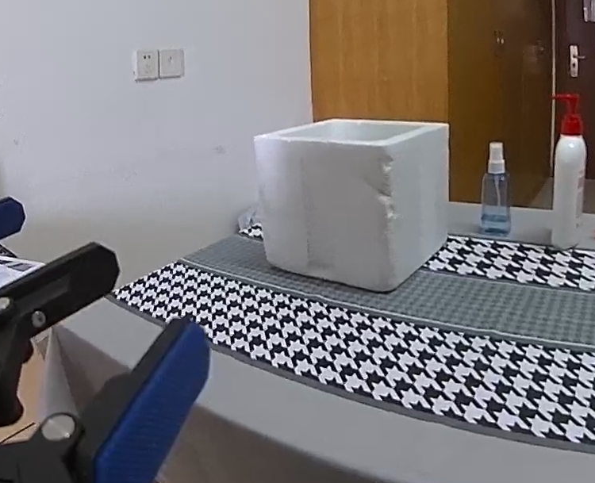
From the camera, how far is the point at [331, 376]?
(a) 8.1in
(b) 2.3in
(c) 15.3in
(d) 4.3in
c
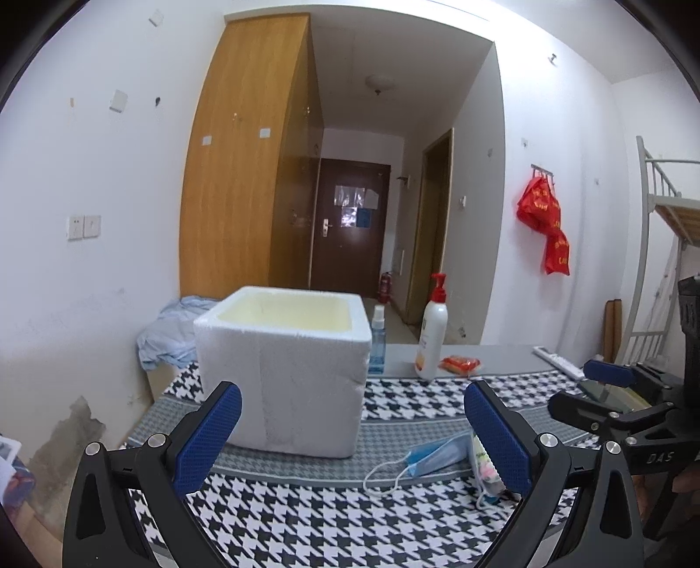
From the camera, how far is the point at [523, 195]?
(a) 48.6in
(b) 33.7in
a
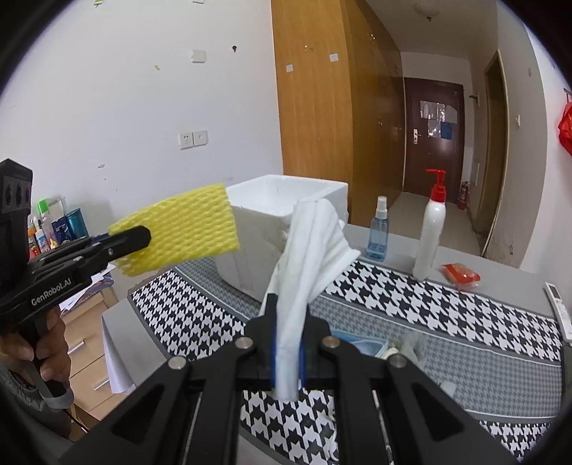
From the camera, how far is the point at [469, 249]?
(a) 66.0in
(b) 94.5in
a
